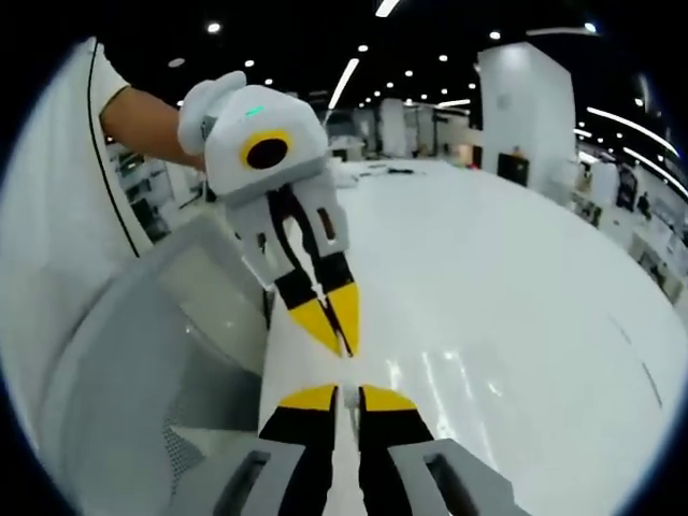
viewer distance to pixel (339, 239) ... 15.6 cm
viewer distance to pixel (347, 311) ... 15.8 cm
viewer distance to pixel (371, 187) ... 79.4 cm
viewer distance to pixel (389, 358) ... 22.8 cm
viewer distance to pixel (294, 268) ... 15.2 cm
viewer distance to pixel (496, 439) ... 13.0 cm
